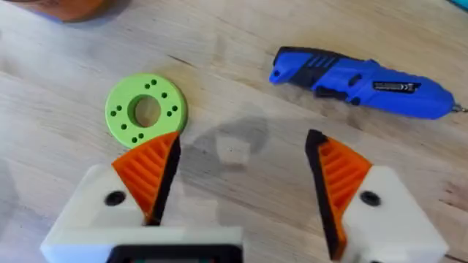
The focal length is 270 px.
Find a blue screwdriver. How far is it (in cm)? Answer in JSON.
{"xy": [365, 76], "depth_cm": 28.0}
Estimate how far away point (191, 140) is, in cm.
32.0
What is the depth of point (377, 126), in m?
0.323
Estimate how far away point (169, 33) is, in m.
0.325
